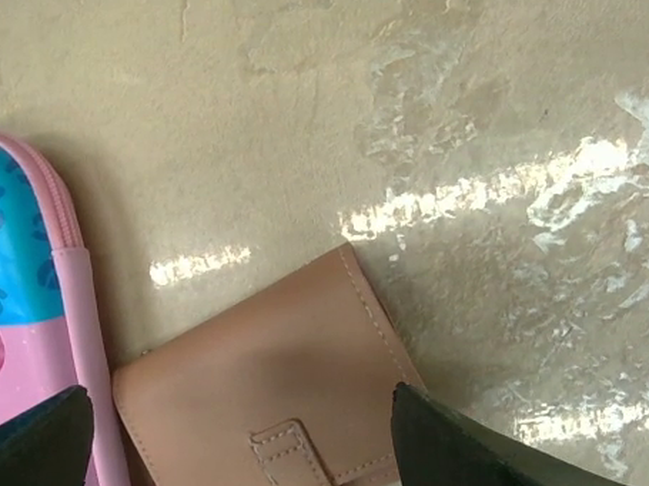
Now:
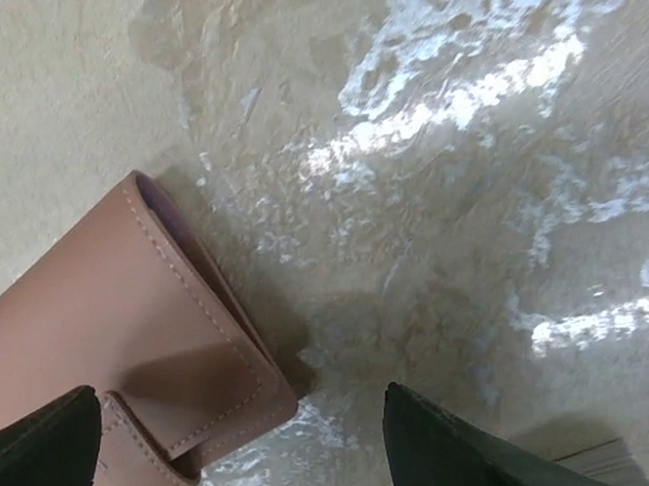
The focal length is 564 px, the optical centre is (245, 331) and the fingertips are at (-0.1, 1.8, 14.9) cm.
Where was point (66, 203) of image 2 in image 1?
[267, 255]
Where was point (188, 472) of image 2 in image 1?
out of view
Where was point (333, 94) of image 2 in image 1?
[522, 207]
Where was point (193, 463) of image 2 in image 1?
out of view
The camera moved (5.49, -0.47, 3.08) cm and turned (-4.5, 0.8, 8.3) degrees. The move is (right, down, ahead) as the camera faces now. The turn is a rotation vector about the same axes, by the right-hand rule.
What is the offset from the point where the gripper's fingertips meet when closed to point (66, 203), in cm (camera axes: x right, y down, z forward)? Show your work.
Same point in image 1: (267, 255)
Lens distortion: small
Corrected for the turn = (267, 255) rotated by (4.5, -0.8, -8.3) degrees = (245, 208)
Parallax in x = 245 - 66 = 179 px
Pixels from centre = 245 - 245 = 0 px
Depth = (focal length * move right - pixels from centre * move ahead) / parallax = (564 * 5.49 - 0 * 3.08) / 179 = (3096.36 - 0) / 179 = 3096.36 / 179 = 17.3 cm
Right of the camera = (x - centre x) * depth / focal length = (66 - 245) * 17.3 / 564 = -5.5 cm
Down from the camera = (y - centre y) * depth / focal length = (203 - 331) * 17.3 / 564 = -3.9 cm
From the fingertips = (right, down, depth) - fingertips = (-5.5, -3.9, 17.3) - (-0.1, 1.8, 14.9) = (-5.4, -5.7, 2.4) cm
Between the fingers? no
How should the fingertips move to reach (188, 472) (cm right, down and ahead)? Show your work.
Same point in image 1: out of view, so can't triangulate
Depth by eye: about 16.5 cm
Right of the camera = (x - centre x) * depth / focal length = (188 - 245) * 16.5 / 564 = -1.7 cm
Down from the camera = (y - centre y) * depth / focal length = (472 - 331) * 16.5 / 564 = 4.1 cm
From the fingertips = (right, down, depth) - fingertips = (-1.7, 4.1, 16.5) - (-0.1, 1.8, 14.9) = (-1.6, 2.3, 1.6) cm
Between the fingers? no
